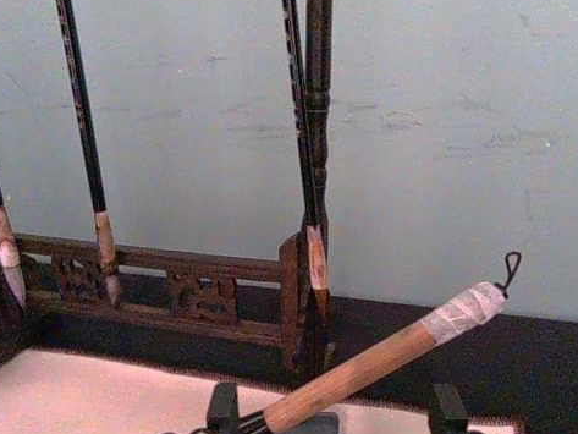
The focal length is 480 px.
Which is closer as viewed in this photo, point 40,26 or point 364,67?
point 364,67

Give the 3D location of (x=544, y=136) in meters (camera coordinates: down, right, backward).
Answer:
(-0.064, 0.203, -0.375)

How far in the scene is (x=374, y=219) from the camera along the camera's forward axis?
438 mm

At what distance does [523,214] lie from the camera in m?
0.398

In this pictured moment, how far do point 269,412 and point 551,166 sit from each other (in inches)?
12.07

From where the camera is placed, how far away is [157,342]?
0.389 meters

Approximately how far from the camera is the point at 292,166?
0.444 meters

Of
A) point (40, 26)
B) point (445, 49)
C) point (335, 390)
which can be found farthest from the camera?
point (40, 26)

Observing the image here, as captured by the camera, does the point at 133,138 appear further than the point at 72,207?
No

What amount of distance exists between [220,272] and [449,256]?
22.4 centimetres

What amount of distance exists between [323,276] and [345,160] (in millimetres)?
180

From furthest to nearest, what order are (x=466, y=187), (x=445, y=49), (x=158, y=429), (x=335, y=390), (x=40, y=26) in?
(x=40, y=26), (x=466, y=187), (x=445, y=49), (x=158, y=429), (x=335, y=390)

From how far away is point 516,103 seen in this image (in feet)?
1.224

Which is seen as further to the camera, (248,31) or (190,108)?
(190,108)

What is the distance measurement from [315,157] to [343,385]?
120 millimetres

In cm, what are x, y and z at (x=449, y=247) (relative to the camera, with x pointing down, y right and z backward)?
(2.8, 14.4, -42.5)

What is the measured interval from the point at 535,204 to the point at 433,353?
152mm

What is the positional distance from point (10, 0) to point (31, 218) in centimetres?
22.3

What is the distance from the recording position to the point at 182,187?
485mm

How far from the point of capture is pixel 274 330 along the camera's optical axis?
30.7cm

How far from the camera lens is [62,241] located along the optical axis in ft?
1.107

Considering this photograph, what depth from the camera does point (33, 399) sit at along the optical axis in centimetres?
34.4

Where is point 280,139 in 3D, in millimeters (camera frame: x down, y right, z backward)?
(-69, -7, -439)
